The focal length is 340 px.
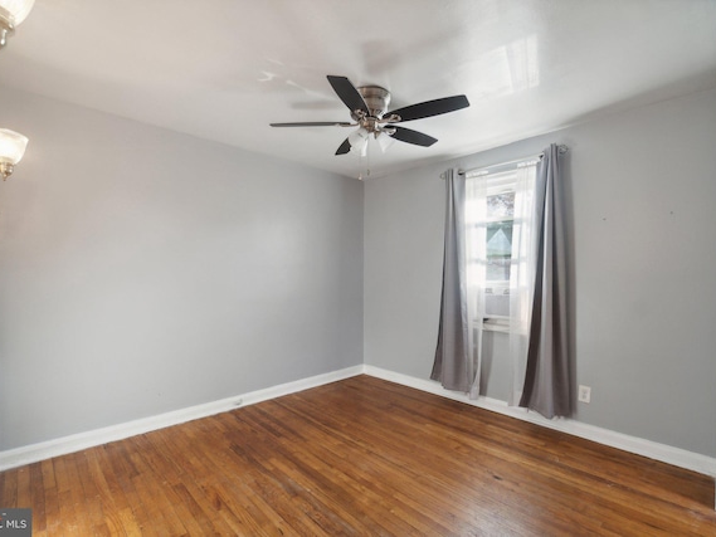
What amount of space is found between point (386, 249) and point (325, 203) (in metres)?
0.95

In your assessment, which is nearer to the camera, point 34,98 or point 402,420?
point 34,98

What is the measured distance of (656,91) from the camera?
2.34 m

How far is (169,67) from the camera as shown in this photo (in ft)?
6.54

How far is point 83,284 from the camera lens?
2.48 m

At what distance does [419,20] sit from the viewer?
64.5 inches

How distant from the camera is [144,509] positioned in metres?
1.87

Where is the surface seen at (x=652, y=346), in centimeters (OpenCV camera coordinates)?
(210, 56, 253)

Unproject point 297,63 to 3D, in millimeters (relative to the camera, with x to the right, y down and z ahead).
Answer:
(-349, -1176, 1961)

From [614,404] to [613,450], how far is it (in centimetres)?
33

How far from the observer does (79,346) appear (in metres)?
2.47

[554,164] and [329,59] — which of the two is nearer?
[329,59]

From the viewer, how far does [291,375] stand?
377 cm

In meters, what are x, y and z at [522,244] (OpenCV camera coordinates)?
(1.45, -0.21, 3.09)

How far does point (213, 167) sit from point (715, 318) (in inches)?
156

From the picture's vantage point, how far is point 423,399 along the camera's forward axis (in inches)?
143

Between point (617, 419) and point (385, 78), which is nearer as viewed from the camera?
point (385, 78)

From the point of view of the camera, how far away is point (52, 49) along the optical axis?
1.82 meters

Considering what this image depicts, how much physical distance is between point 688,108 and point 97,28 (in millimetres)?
3601

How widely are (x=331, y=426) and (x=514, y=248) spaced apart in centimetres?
225

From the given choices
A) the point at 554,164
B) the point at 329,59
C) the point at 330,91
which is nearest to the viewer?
the point at 329,59

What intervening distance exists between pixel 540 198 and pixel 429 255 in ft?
4.16

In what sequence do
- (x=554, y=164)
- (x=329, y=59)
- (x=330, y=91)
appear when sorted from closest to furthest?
(x=329, y=59), (x=330, y=91), (x=554, y=164)
